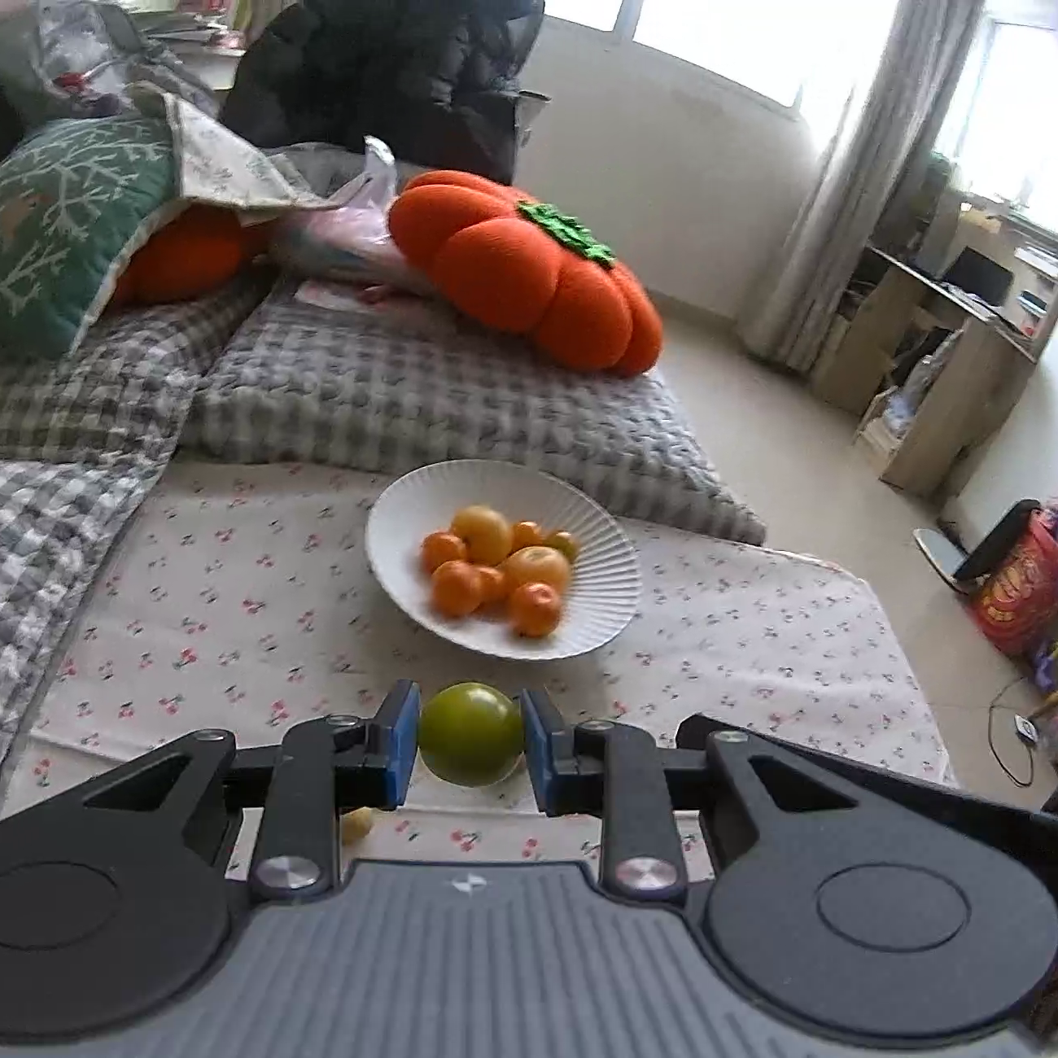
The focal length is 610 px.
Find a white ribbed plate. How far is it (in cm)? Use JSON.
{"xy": [421, 504], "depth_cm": 48.8}
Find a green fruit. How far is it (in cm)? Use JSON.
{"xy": [470, 729], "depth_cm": 13.8}
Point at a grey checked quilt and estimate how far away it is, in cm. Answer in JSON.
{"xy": [308, 383], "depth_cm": 52.1}
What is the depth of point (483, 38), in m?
0.974
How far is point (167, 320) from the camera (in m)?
0.550
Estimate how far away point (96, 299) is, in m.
0.453
